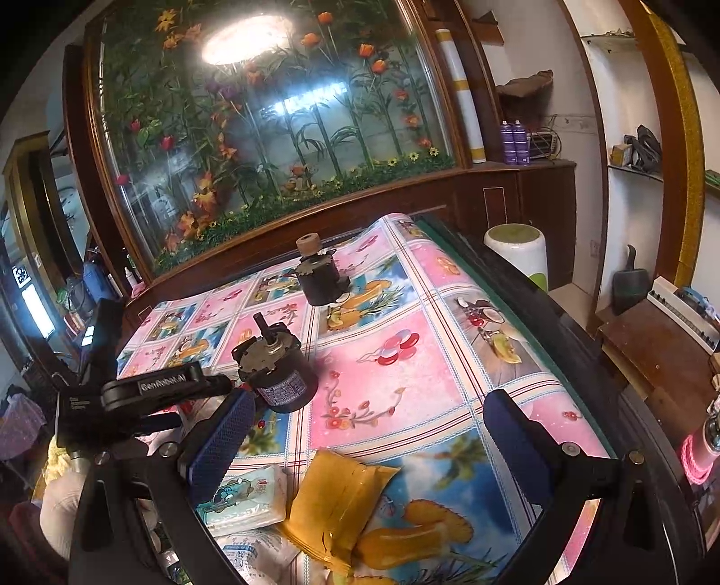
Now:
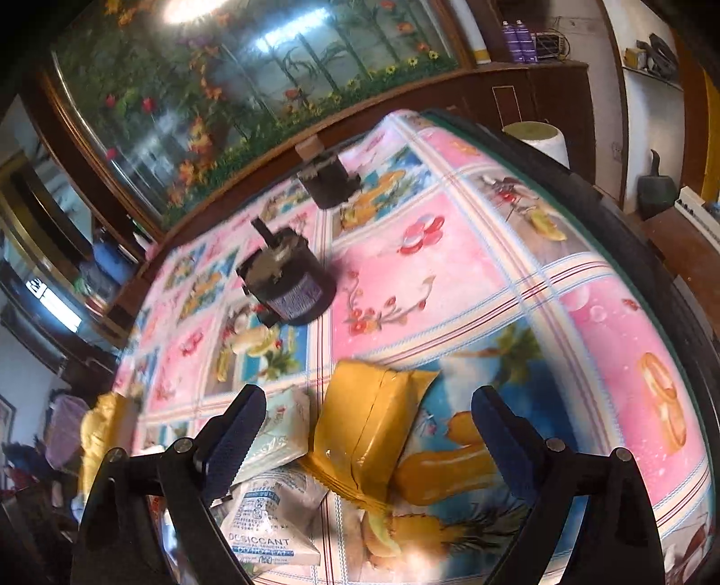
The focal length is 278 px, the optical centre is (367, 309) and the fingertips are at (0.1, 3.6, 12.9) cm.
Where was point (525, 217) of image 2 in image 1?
[488, 341]
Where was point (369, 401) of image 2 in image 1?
[341, 486]
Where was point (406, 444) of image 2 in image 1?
[368, 522]
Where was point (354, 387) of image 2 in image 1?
[329, 473]
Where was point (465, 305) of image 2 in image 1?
[427, 415]
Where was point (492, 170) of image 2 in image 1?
[467, 292]
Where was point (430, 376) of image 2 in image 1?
[392, 471]
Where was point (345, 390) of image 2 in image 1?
[321, 474]
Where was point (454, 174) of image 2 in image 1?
[433, 294]
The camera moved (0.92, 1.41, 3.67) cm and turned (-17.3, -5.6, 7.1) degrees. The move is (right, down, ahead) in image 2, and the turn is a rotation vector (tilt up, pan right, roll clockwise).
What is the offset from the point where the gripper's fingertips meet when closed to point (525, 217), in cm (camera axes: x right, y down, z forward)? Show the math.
In image 1: (488, 341)
Lens distortion: too large to triangulate
Depth by eye ~ 16.4 cm
Right of the camera ~ 11.1 cm
Down from the camera ~ -6.5 cm
From the fingertips = (right, down, depth) - fingertips = (11.1, -6.5, 16.4) - (0.1, 3.6, 12.9) = (11.0, -10.1, 3.5) cm
Between the fingers? no
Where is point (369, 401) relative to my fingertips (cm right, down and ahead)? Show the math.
In image 1: (341, 486)
Lens distortion: too large to triangulate
Depth by eye ~ 12.9 cm
Right of the camera = (x - centre x) * depth / focal length = (369 - 367) * 12.9 / 278 = 0.1 cm
Down from the camera = (y - centre y) * depth / focal length = (401 - 309) * 12.9 / 278 = 4.3 cm
From the fingertips = (right, down, depth) - fingertips = (0.1, 4.3, 12.9) - (0.1, 3.6, 12.9) = (0.0, 0.7, 0.0) cm
Between the fingers? yes
